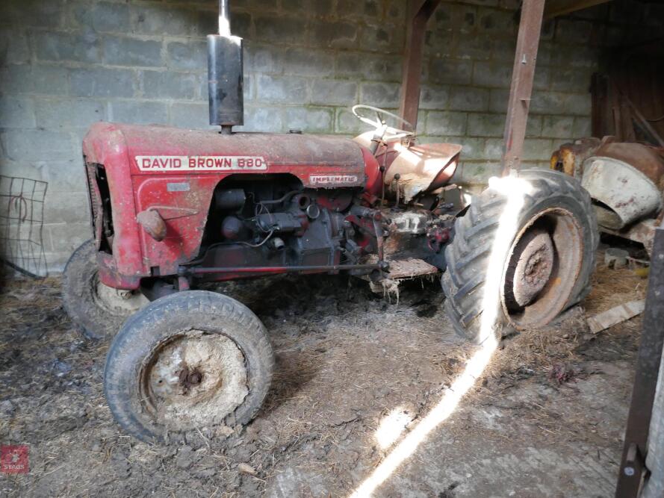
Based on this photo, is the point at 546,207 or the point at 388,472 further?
the point at 546,207

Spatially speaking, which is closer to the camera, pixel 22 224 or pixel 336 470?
pixel 336 470

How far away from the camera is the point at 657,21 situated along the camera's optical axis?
5717 millimetres

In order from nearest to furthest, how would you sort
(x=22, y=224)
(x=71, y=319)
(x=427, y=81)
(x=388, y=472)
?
(x=388, y=472)
(x=71, y=319)
(x=22, y=224)
(x=427, y=81)

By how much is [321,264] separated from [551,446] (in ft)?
4.71

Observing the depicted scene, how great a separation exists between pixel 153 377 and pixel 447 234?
1.99m

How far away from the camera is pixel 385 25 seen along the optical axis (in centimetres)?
448

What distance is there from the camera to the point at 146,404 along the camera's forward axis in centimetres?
199

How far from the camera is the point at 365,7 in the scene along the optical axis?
437cm

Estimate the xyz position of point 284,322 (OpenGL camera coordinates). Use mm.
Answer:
(-303, -472, -3210)

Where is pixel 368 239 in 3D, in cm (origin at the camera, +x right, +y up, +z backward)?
(23, 6, -309)

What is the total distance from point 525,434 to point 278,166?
67.2 inches

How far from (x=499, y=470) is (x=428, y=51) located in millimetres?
3982

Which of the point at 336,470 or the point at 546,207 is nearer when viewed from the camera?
the point at 336,470

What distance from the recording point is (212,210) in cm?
253

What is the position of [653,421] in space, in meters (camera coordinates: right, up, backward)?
(0.87, -0.46, -1.33)

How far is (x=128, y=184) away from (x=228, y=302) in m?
0.69

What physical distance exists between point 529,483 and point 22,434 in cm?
207

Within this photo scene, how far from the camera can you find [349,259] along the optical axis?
9.70 ft

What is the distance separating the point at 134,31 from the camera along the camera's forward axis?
376cm

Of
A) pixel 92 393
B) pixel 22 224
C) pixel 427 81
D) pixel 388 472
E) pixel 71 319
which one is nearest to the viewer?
pixel 388 472

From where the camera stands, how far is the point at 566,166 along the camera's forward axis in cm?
478

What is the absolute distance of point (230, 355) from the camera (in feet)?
6.86
